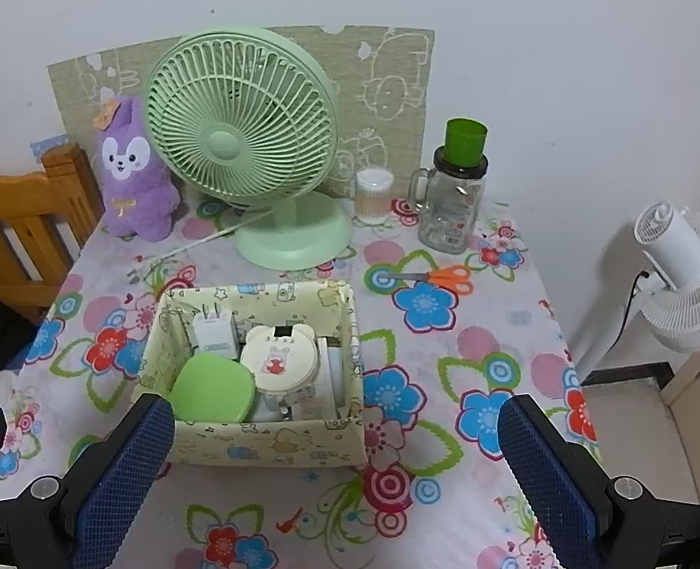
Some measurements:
Q: What depth does the camera see the cotton-swab jar at pixel [374, 198] at? Reply in plain English.
A: Looking through the camera, the cotton-swab jar at pixel [374, 198] is about 60.1 cm away.
Q: distance from camera to the purple plush rabbit at pixel [134, 177]? Reply in plain English.
A: Measured from the camera, the purple plush rabbit at pixel [134, 177] is 53.9 cm away.
Q: What is the distance between the camera and the green desk fan at pixel [246, 136]? Reply in plain English.
A: The picture puts the green desk fan at pixel [246, 136] at a depth of 37.8 cm.
Q: What's the range from the camera to the cream bear-shaped tin at pixel [281, 358]? Reply in plain English.
A: The camera sees the cream bear-shaped tin at pixel [281, 358] at a depth of 38.7 cm.
Q: Is the white plug charger at pixel [212, 332] more in the foreground than the white floor fan at pixel [694, 273]?
A: yes
